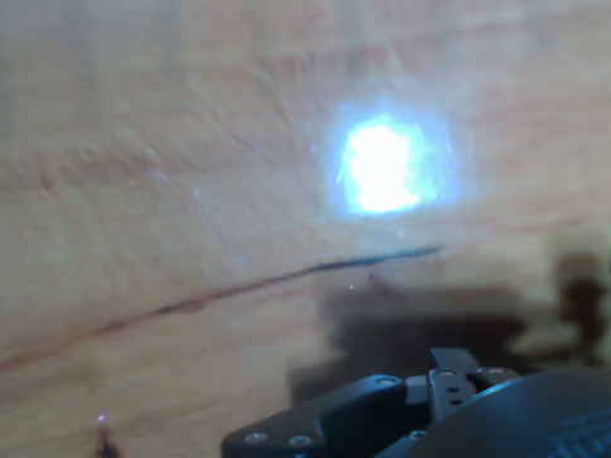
(1) How far into the scene is point <349, 117>, counting from the camera? [metres] Answer in JSON.
Solution: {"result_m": 0.286}
(2) Tell me if point <22, 202> is beyond 0.1 meters from the camera. Answer in JSON.
Solution: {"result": true}
(3) What's the camera depth reading for point <410, 62>? [metres] Answer in JSON.
Solution: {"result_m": 0.282}
(4) how far away is point <126, 440> from the camera in this shot
[metres] Answer in JSON.
Solution: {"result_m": 0.301}
(5) Along the viewing direction, how far away is point <414, 106>? [metres] Answer in JSON.
Solution: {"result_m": 0.282}
(6) Could you check if point <275, 300> is closer to the camera than 0.5 meters? Answer in JSON.
Solution: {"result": true}
(7) Estimate depth: point <316, 361>. [metres] Answer in JSON.
Solution: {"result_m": 0.290}
(8) Work out how far point <349, 117> is from point <126, 440>. [metres] Answer in JSON.
Solution: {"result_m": 0.198}
